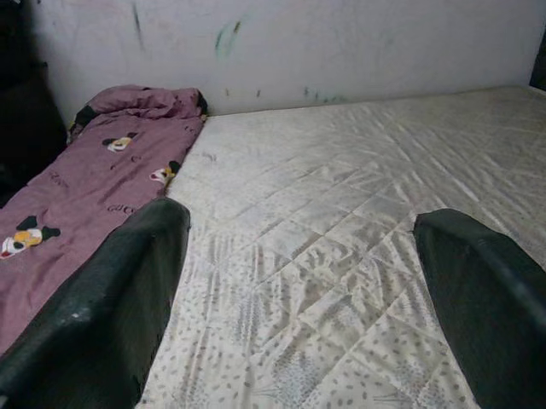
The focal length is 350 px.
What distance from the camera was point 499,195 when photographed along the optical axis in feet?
2.475

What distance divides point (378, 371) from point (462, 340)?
0.430 metres

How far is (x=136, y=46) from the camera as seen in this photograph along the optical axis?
1.240 metres

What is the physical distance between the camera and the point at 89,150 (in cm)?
109.9

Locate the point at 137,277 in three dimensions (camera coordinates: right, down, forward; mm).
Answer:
(-27, 15, 67)

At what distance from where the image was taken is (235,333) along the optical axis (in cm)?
52.5

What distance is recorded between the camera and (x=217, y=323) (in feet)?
1.780

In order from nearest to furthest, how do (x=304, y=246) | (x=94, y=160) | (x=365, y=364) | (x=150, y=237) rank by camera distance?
(x=150, y=237), (x=365, y=364), (x=304, y=246), (x=94, y=160)

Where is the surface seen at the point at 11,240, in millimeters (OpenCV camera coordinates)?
(-584, 88, 766)

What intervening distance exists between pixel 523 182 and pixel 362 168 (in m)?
0.360

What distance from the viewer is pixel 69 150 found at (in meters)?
1.118

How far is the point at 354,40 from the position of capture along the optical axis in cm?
124.0

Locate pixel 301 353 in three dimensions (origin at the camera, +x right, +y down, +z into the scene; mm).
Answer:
(38, 215, 487)

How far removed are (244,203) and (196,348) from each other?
14.78 inches

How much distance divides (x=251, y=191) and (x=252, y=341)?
418 millimetres

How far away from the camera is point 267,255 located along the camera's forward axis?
2.169ft

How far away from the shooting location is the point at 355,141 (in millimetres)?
1039

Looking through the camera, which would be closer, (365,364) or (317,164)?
(365,364)

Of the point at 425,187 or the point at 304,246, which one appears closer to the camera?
the point at 304,246

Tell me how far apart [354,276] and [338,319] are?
0.093 m

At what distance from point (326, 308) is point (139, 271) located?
51.5 cm

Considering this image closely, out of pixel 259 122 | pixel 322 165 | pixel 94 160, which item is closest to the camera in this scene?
pixel 322 165

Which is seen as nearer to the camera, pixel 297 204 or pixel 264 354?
pixel 264 354
